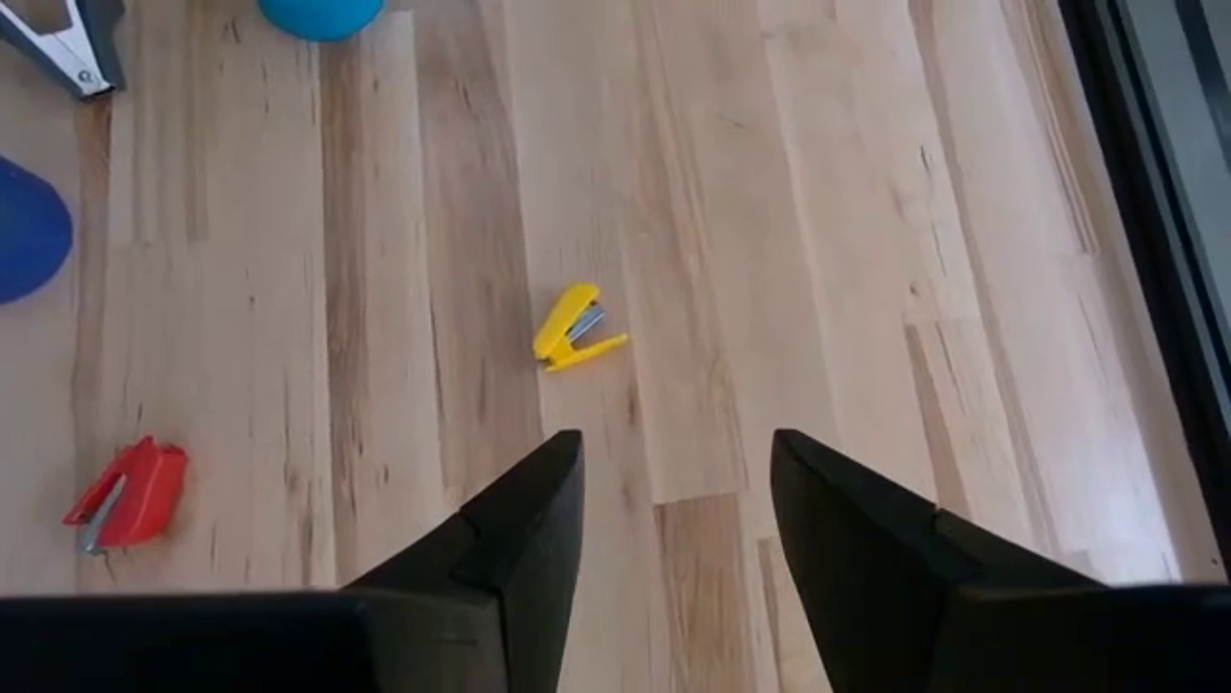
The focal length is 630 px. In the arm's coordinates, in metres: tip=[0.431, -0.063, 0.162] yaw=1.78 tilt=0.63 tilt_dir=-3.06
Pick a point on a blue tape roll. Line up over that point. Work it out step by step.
Blue tape roll: at (35, 222)
Spot straight below the gripper: (615, 492)
Gap right in the image ≈ -0.236 m
Gap up in the image ≈ 0.102 m
Image right, in the arm's axes = (cos(yaw), sin(yaw)) = (cos(1.78), sin(1.78)) = (-0.208, 0.978)
Image up, in the arm's axes = (-sin(yaw), cos(yaw)) = (-0.978, -0.208)
Move = gap right * image right + gap up * image up = -0.236 * (-0.208, 0.978) + 0.102 * (-0.978, -0.208) = (-0.051, -0.252) m
Target = tip + move = (0.431, -0.063) + (-0.051, -0.252) = (0.380, -0.315) m
Distance to move = sqrt((-0.051)^2 + (-0.252)^2) = 0.257 m
Lined up to begin with (within 0.02 m)? 0.257 >= 0.02, so no
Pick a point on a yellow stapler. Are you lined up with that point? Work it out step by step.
Yellow stapler: at (574, 316)
Spot straight below the gripper: (615, 492)
Gap right in the image ≈ -0.019 m
Gap up in the image ≈ 0.073 m
Image right, in the arm's axes = (cos(yaw), sin(yaw)) = (cos(1.78), sin(1.78)) = (-0.208, 0.978)
Image up, in the arm's axes = (-sin(yaw), cos(yaw)) = (-0.978, -0.208)
Move = gap right * image right + gap up * image up = -0.019 * (-0.208, 0.978) + 0.073 * (-0.978, -0.208) = (-0.067, -0.034) m
Target = tip + move = (0.431, -0.063) + (-0.067, -0.034) = (0.364, -0.097) m
Distance to move = sqrt((-0.067)^2 + (-0.034)^2) = 0.075 m
Lined up (within 0.02 m)? 0.075 >= 0.02, so no
